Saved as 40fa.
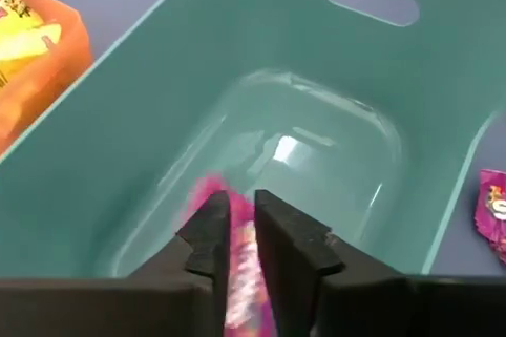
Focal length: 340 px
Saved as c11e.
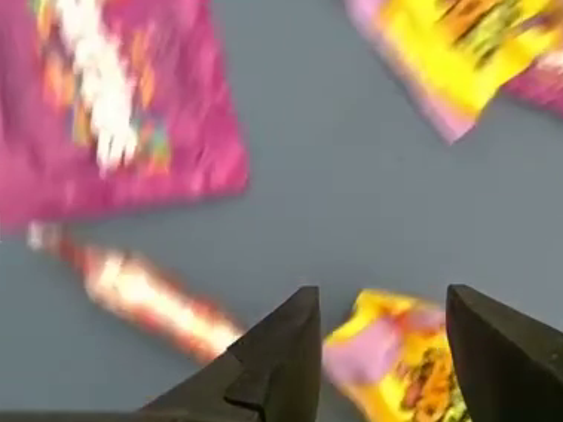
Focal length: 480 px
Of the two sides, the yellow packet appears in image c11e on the right.
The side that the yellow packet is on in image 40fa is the left.
